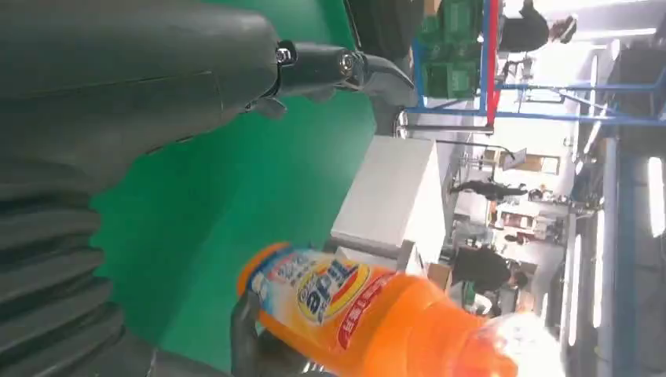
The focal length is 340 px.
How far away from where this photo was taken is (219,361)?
1.492 feet

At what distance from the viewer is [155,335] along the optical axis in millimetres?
365

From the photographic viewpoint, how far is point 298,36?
55.5 cm

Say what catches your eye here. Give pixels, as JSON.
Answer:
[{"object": "bottle", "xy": [369, 313]}, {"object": "green tabletop", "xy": [260, 189]}]
